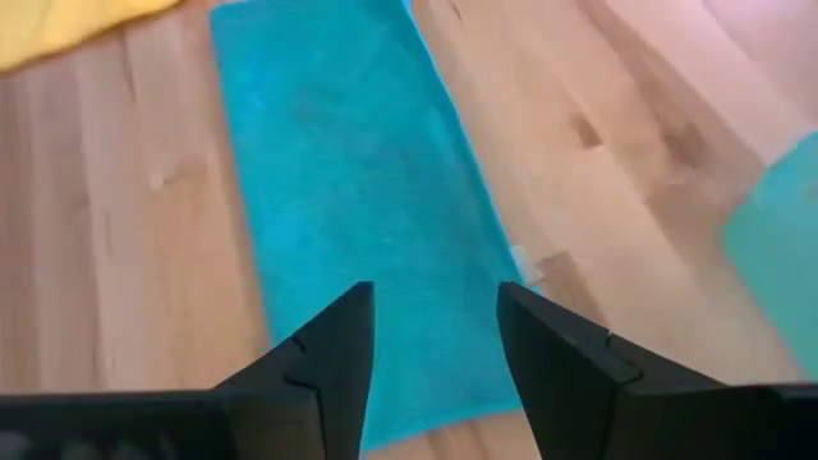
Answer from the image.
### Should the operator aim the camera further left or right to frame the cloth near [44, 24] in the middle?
left

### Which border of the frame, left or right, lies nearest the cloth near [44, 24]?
left

